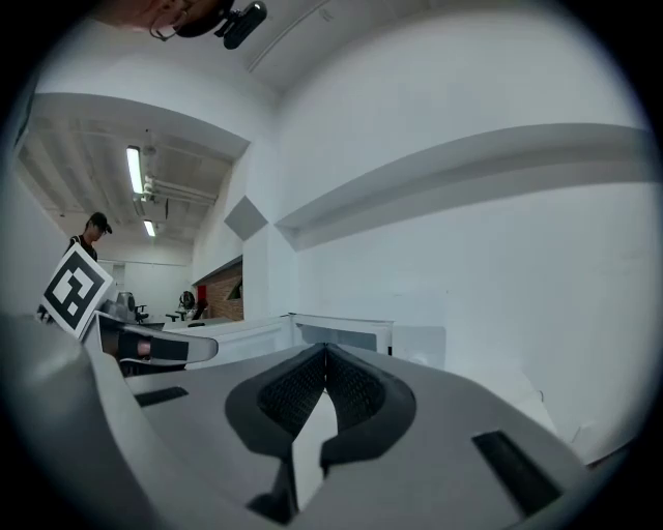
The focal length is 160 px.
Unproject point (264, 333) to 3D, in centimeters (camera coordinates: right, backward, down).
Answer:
(-19.1, -41.0, 20.0)

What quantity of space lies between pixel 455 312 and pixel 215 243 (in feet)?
8.34

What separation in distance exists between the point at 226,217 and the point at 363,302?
1038 mm

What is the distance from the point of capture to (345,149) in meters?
0.56

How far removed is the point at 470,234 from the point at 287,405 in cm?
62.9

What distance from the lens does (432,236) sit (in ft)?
1.64

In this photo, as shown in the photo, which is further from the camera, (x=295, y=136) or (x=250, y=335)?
(x=295, y=136)

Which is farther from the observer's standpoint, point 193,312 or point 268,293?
point 193,312

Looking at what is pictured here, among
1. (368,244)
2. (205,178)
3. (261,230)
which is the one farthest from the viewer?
(205,178)

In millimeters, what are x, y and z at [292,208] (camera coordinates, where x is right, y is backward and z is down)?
(-191, -745, -282)

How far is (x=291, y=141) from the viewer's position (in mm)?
836

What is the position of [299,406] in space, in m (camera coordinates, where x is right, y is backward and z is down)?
(-0.018, -0.072, 0.082)

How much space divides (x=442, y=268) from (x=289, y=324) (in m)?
0.55

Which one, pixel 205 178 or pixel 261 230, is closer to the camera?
pixel 261 230

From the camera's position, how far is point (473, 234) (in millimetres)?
409

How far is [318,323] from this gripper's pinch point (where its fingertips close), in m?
0.34

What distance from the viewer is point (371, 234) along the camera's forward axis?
25.67 inches

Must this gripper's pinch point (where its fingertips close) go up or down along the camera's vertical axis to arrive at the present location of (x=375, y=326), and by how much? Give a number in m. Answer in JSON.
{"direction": "down", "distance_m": 0.082}

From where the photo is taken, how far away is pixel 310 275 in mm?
862

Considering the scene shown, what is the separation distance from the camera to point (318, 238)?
84.3cm

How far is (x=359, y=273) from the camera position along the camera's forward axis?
2.206 feet

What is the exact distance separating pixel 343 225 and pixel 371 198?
18.3 cm

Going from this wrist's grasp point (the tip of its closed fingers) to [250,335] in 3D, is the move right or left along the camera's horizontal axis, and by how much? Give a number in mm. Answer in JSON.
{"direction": "left", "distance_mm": 213}

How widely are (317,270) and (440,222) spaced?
2.000 ft

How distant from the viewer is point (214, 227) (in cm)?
205.7

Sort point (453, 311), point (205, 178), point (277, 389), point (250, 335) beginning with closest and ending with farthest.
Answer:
point (277, 389)
point (250, 335)
point (453, 311)
point (205, 178)

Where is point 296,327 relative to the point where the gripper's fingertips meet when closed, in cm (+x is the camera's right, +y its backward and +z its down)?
(-10.6, -38.8, 15.7)
